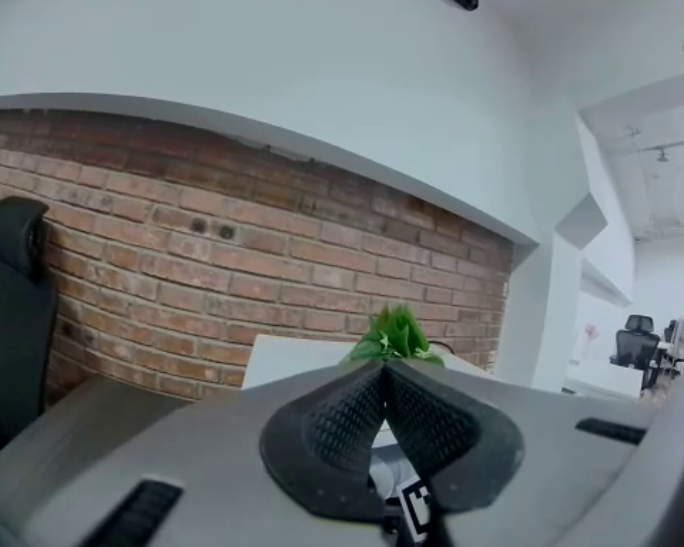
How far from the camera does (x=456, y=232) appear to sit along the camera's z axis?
66.2 centimetres

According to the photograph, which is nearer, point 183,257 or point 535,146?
point 183,257

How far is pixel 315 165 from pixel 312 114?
0.146m

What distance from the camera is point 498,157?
1.795 feet

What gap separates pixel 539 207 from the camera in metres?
0.628

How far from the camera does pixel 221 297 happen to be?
486mm

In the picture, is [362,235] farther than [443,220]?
No

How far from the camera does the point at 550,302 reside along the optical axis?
1.925ft

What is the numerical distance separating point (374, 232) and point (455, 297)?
370mm

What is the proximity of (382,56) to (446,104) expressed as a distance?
23.7 centimetres

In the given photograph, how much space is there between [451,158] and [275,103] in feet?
1.492

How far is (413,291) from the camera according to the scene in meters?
0.623

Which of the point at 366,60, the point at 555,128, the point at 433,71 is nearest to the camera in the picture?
the point at 366,60

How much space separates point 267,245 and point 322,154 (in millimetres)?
247

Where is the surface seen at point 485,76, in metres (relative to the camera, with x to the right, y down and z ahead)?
(0.542, -0.803, 0.536)

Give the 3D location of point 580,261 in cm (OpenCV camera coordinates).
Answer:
(115.1, -3.6, 66.1)

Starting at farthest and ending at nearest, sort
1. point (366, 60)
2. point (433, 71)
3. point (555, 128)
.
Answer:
point (555, 128)
point (433, 71)
point (366, 60)

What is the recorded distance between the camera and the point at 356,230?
56.6 cm

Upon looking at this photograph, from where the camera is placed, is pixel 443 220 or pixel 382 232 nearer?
pixel 382 232

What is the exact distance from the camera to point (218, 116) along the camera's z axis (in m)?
0.355

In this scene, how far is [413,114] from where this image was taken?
450mm

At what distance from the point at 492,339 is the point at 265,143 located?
102.8 centimetres

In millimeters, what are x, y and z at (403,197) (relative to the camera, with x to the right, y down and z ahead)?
(181, -230, 599)
